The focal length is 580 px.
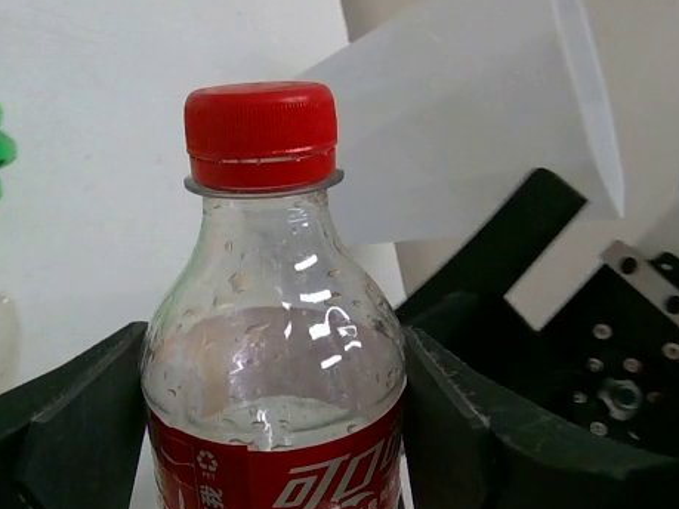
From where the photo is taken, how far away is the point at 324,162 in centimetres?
11.4

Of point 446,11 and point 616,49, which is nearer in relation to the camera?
point 446,11

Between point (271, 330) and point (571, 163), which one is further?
point (571, 163)

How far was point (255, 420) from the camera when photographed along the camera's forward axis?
10.7cm

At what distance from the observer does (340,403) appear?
0.112 meters

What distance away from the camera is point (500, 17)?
0.397m

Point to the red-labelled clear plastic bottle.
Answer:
(274, 342)

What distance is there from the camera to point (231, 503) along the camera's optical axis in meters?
0.111

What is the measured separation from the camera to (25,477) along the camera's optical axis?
0.234ft

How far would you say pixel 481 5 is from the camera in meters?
0.407

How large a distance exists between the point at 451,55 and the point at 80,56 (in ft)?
0.859

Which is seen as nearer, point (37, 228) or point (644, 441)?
point (644, 441)

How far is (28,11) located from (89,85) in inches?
2.30

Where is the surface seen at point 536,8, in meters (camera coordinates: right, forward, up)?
(0.125, 0.385, 0.157)

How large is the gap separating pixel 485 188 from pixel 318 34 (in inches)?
15.70

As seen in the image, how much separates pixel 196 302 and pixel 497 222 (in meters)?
0.146

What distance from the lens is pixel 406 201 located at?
0.469 metres

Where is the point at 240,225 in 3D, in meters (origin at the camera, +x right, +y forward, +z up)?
(-0.020, 0.115, 0.006)
